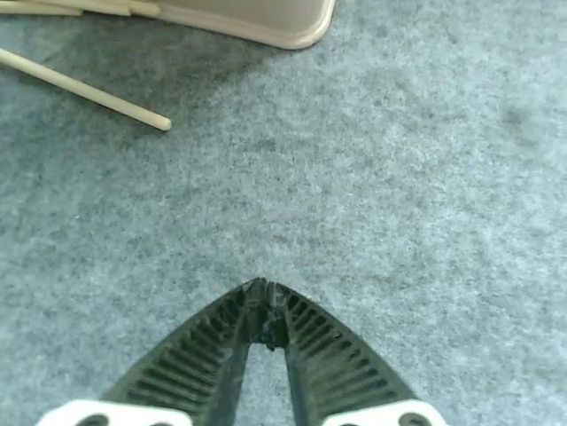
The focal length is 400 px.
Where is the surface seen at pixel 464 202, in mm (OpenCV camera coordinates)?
(71, -4, 166)

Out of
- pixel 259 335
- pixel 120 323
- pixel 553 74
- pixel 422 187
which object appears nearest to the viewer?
pixel 259 335

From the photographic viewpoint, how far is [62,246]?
0.505 ft

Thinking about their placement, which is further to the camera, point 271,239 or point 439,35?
point 439,35

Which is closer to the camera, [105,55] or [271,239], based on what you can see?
[271,239]

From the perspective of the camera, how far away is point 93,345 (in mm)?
143

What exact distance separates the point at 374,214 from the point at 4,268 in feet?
0.471

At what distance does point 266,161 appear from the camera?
16.8 centimetres

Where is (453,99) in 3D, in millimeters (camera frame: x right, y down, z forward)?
(72, -51, 182)

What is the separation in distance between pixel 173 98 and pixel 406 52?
11.0 centimetres

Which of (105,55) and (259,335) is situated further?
(105,55)

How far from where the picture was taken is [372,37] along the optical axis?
7.51 inches

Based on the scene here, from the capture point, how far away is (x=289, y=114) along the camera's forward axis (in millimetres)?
176

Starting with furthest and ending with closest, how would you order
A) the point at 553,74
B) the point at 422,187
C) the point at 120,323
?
the point at 553,74
the point at 422,187
the point at 120,323

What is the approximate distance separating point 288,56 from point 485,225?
114 mm

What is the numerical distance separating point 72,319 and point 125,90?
0.319 ft

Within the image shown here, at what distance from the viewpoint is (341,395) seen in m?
0.082

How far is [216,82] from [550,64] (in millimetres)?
157

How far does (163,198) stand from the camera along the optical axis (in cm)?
16.1

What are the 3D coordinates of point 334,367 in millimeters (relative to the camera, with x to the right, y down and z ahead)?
(9, 35, 90)

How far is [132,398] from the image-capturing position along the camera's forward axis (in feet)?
0.262

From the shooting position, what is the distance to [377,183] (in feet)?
0.548
